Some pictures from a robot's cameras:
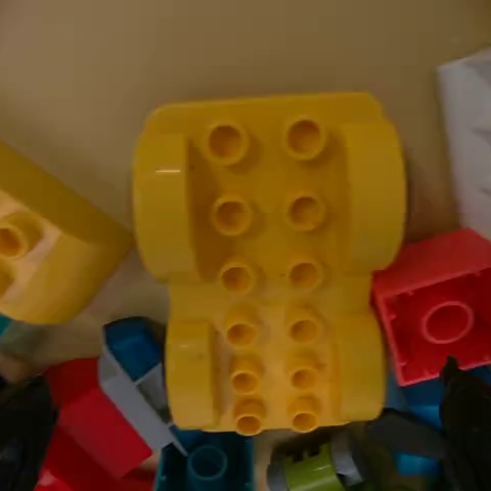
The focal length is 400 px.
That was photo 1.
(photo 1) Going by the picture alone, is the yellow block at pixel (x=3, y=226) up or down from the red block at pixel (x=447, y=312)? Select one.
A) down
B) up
B
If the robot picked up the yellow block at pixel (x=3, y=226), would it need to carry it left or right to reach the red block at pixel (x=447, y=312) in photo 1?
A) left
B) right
B
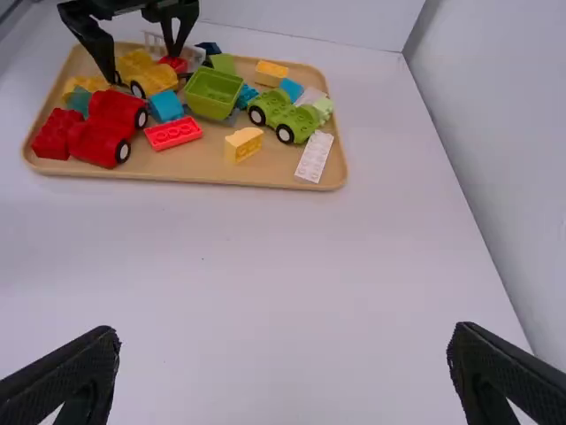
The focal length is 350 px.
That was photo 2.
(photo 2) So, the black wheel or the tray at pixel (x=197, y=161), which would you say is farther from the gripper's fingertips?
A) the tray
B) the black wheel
B
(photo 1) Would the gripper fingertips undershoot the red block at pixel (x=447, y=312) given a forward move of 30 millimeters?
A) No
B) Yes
A
